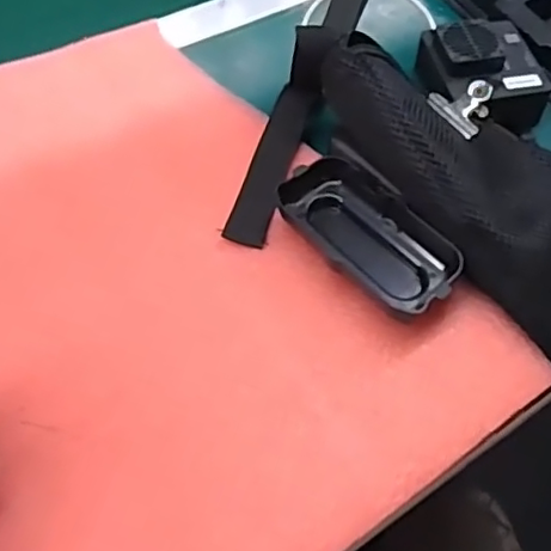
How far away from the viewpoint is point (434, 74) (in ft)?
1.56

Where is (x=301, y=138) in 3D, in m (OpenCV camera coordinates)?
(0.018, -0.090, 0.458)

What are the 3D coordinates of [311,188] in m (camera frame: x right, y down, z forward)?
(0.022, -0.053, 0.422)

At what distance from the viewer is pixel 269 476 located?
0.34 meters

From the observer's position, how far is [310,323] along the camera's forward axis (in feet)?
1.27

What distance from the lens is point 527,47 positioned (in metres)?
0.48

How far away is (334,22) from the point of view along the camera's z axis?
1.794ft

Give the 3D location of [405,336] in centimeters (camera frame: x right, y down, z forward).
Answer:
(7.0, 3.1, 38.4)

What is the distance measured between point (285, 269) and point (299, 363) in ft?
0.19

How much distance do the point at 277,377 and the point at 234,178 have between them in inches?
5.18

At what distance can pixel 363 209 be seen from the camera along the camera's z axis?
16.46 inches

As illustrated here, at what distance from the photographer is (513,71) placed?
0.47 metres

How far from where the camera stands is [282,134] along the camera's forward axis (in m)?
0.46

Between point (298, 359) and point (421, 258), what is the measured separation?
0.09 metres

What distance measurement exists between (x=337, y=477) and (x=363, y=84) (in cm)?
21.0

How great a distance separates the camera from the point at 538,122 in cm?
48.2
